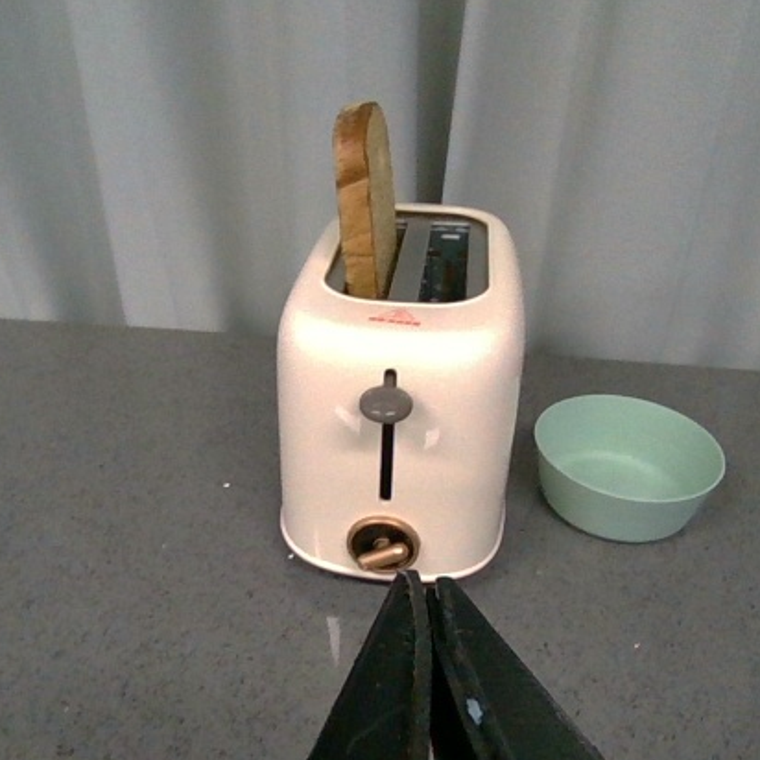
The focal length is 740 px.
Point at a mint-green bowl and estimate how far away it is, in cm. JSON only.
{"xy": [629, 469], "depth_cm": 52.9}
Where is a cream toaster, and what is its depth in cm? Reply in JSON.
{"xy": [401, 438], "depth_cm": 35.8}
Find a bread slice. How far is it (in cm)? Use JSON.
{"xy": [364, 198], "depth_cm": 38.4}
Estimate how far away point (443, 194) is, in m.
0.603
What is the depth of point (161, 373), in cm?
65.2
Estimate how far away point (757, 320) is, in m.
0.645
